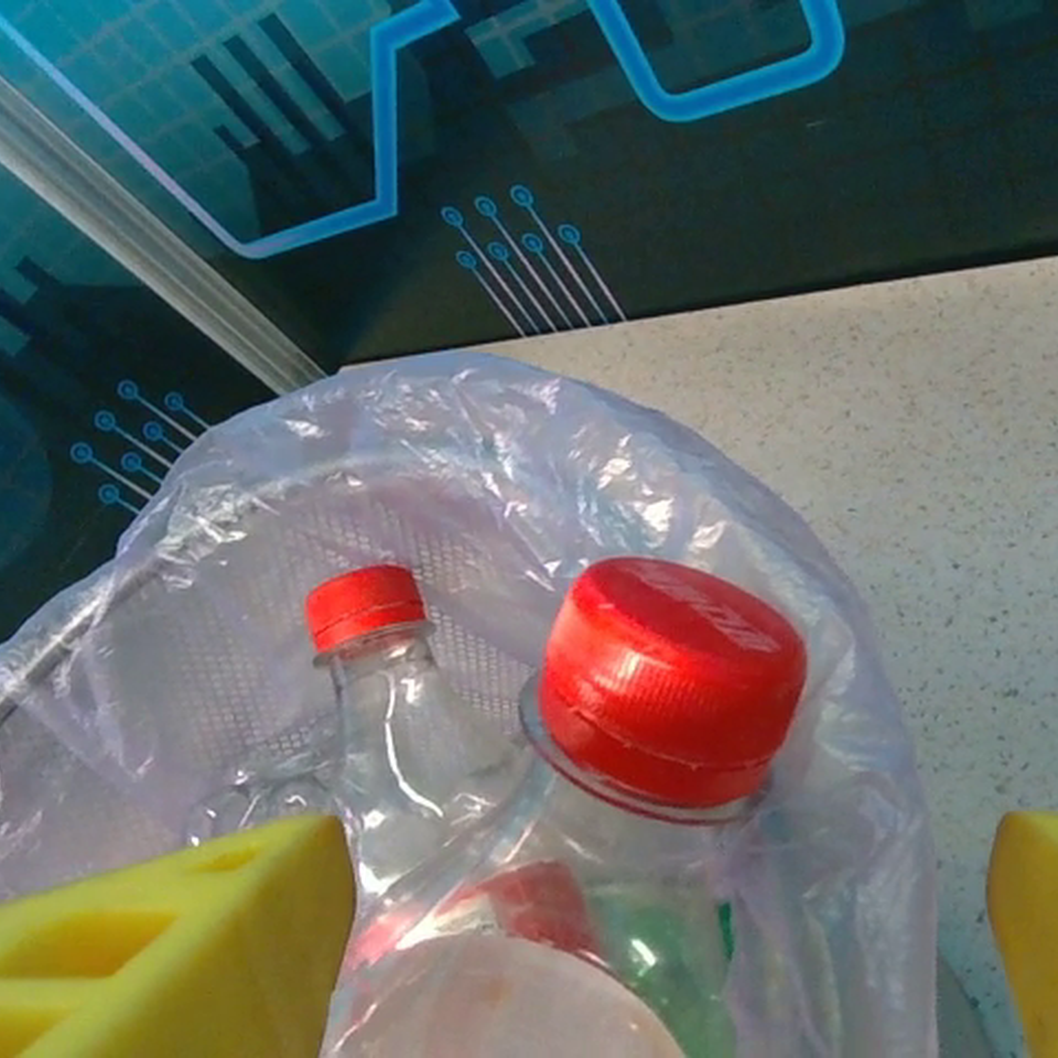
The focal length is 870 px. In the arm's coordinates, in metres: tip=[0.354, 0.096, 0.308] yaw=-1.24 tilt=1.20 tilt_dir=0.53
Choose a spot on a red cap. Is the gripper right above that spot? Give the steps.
Red cap: at (671, 662)
Going straight down, the gripper lands at: (671, 860)
Error right in the picture ~ 0.006 m
Error up in the picture ~ 0.016 m
Picture right, in the arm's axes = (cos(yaw), sin(yaw)) = (cos(-1.24), sin(-1.24)) = (0.325, -0.946)
Picture up, in the arm's axes = (-sin(yaw), cos(yaw)) = (0.946, 0.325)
Move = error right * picture right + error up * picture up = 0.006 * (0.325, -0.946) + 0.016 * (0.946, 0.325) = (0.017, 0.000) m
New position = tip + move = (0.354, 0.096) + (0.017, 0.000) = (0.371, 0.096) m
Distance to move = sqrt(0.017**2 + 0.000**2) = 0.017 m
Lined up (within 0.02 m)? 0.017 < 0.02, so yes
